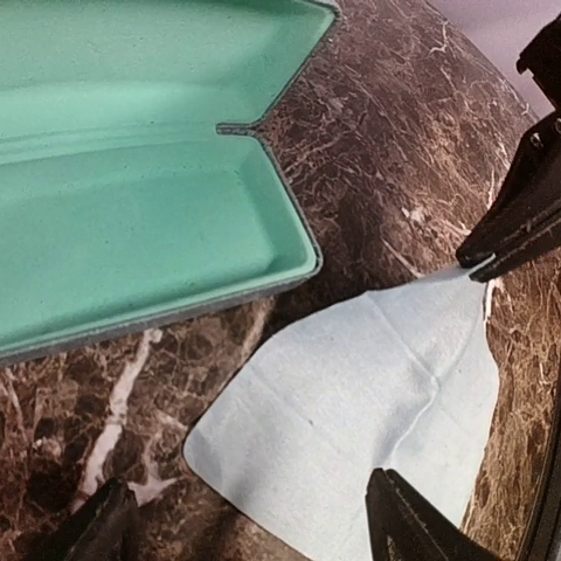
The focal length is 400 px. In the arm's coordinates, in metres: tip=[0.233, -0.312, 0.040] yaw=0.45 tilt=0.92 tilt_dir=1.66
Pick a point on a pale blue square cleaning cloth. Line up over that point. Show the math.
Pale blue square cleaning cloth: at (383, 380)
Spot straight below the gripper: (215, 486)
Gap right in the picture ≈ 0.071 m
Gap up in the picture ≈ 0.038 m
Picture right, in the arm's axes = (cos(yaw), sin(yaw)) = (cos(0.45), sin(0.45)) = (0.900, 0.435)
Picture up, in the arm's axes = (-sin(yaw), cos(yaw)) = (-0.435, 0.900)
Move = gap right * picture right + gap up * picture up = 0.071 * (0.900, 0.435) + 0.038 * (-0.435, 0.900) = (0.047, 0.065) m
Goal = tip + move = (0.233, -0.312) + (0.047, 0.065) = (0.280, -0.247) m
Length of the move = sqrt(0.047^2 + 0.065^2) = 0.080 m
Lined up before the move (within 0.02 m)? 0.080 >= 0.02, so no
